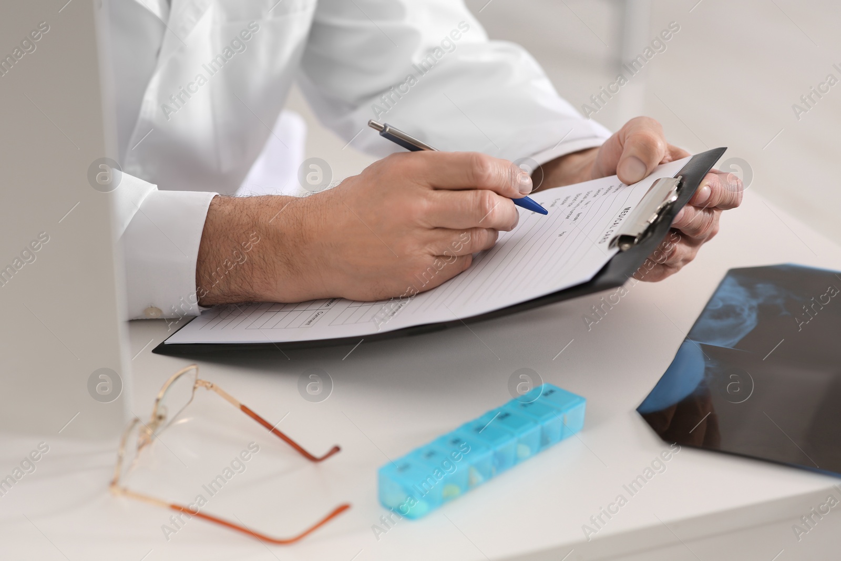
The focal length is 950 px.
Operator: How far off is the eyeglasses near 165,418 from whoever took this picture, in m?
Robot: 0.423
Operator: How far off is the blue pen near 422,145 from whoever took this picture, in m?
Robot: 0.531
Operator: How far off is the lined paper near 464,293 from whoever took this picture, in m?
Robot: 0.480
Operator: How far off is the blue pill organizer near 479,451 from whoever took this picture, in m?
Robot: 0.402
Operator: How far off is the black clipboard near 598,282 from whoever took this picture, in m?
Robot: 0.413
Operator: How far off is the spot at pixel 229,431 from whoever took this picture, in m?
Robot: 0.437
